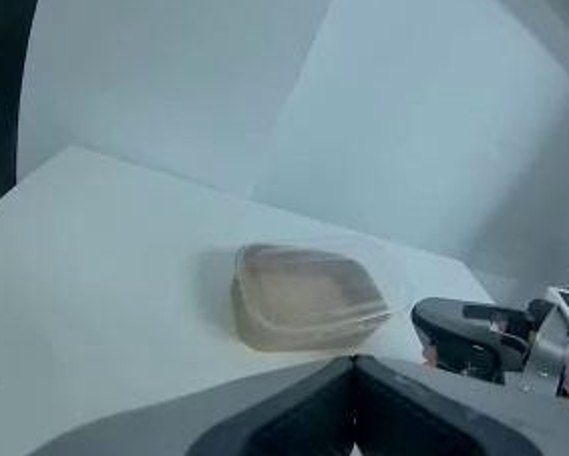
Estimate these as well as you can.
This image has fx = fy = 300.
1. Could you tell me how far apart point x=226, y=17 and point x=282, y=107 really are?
~5.7 in
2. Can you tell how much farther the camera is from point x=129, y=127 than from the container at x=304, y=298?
~5.4 in
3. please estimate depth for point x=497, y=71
~21.0 in
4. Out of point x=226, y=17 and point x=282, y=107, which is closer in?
point x=226, y=17
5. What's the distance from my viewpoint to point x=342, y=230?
~21.1 in
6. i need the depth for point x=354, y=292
~12.5 in
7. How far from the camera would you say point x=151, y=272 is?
~11.7 in
